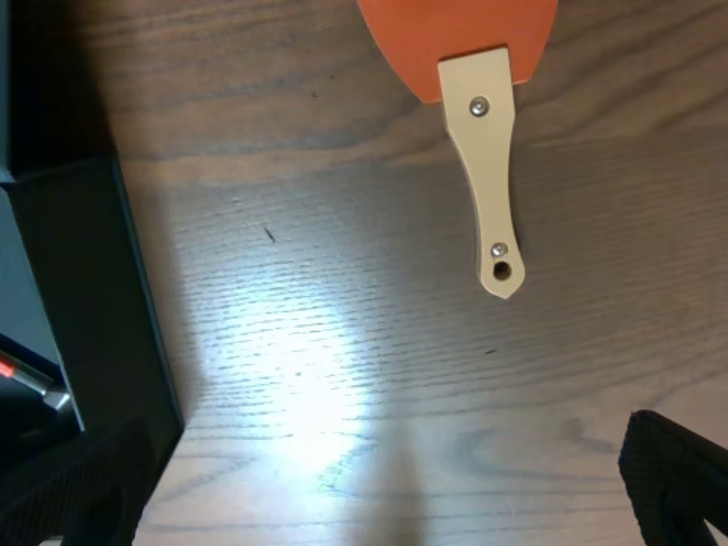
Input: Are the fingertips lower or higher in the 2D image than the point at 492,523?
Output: The fingertips are higher in the 2D image.
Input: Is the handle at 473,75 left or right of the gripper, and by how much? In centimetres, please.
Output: It's 4.1 cm right.
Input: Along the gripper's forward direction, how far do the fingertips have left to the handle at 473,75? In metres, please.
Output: Approx. 0.178 m.
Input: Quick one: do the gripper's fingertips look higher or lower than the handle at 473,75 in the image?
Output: In the image, the gripper's fingertips appear lower than the handle at 473,75.
